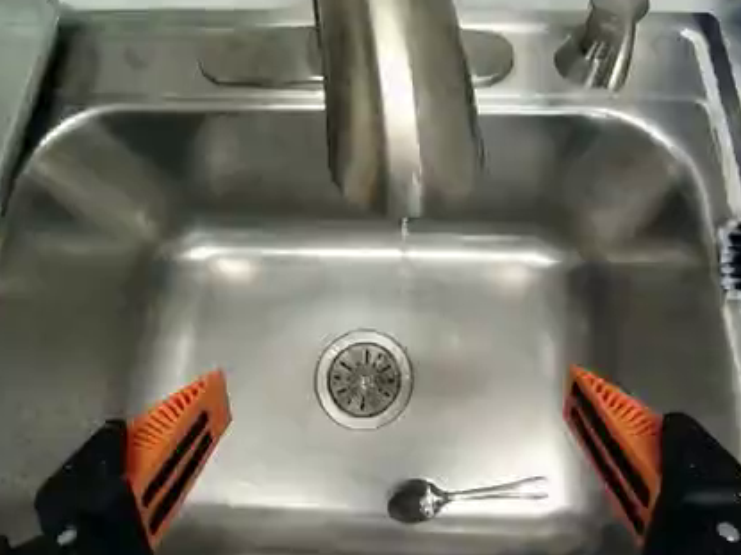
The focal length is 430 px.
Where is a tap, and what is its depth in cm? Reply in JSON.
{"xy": [386, 33], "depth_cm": 12.3}
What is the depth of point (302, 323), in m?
0.507
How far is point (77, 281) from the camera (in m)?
0.390
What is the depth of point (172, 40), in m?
0.369
